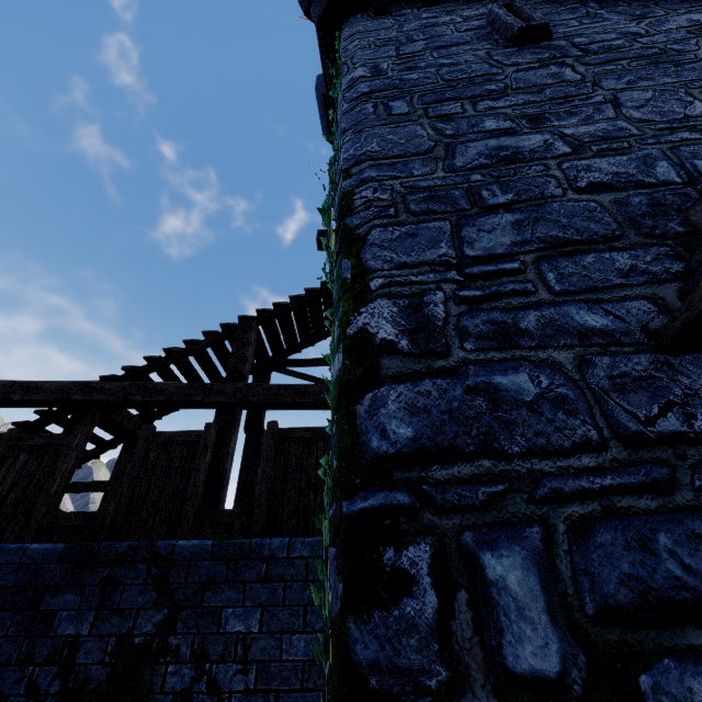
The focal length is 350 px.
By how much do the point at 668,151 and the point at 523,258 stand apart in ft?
6.35

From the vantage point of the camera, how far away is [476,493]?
161 centimetres

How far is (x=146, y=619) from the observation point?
10.3 ft

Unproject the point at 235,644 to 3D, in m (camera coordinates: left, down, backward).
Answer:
(0.99, 2.52, -3.02)

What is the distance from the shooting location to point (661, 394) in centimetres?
178

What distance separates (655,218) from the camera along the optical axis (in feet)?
8.37

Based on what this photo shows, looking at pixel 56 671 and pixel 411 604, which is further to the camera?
pixel 56 671

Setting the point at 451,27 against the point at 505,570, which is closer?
the point at 505,570

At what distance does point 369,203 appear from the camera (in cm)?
316

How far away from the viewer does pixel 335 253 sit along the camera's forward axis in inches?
133

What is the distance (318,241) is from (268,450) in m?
3.97

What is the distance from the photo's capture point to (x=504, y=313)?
87.1 inches

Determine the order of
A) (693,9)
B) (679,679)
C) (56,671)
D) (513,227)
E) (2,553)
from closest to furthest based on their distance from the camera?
1. (679,679)
2. (513,227)
3. (56,671)
4. (2,553)
5. (693,9)

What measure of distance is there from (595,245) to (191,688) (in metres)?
4.64

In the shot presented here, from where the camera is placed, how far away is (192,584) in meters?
3.29

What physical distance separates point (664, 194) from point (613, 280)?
112 cm

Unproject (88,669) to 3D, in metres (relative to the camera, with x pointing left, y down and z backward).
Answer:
(2.21, 2.68, -2.96)

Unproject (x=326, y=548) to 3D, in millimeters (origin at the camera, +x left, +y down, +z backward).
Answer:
(141, 1129, -2002)

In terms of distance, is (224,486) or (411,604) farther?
(224,486)

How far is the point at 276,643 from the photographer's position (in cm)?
301

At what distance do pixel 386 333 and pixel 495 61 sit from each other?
4.94 metres

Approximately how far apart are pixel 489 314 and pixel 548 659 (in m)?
1.66

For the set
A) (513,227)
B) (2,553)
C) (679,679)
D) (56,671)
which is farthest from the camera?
(2,553)
